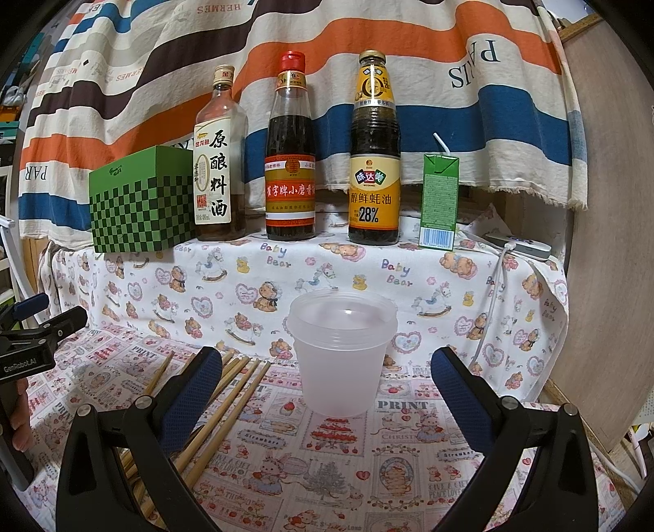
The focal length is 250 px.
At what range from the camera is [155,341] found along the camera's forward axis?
31.1 cm

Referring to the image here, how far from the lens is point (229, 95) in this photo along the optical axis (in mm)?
258

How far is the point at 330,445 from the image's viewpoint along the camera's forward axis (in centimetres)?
18.1

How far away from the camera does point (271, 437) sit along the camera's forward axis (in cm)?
18.5

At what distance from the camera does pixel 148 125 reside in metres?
0.284

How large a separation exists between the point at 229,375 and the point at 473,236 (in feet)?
1.169

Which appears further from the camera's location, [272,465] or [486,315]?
[486,315]

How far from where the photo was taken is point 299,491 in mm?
133

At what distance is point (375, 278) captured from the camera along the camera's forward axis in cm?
26.3

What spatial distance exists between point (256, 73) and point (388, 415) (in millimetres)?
446

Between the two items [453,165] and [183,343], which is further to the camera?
[183,343]

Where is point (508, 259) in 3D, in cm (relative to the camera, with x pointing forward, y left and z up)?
(24.0, -21.3, 2.0)

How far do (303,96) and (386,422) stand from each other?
0.374m

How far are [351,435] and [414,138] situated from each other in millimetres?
345

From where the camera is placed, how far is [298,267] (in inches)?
10.62

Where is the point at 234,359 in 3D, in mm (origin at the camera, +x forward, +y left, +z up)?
(292, 118, -106)

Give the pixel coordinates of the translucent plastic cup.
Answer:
(341,360)

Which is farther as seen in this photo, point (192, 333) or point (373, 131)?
point (192, 333)

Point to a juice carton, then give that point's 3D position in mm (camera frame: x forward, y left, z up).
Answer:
(440,201), at (246, -123, 81)
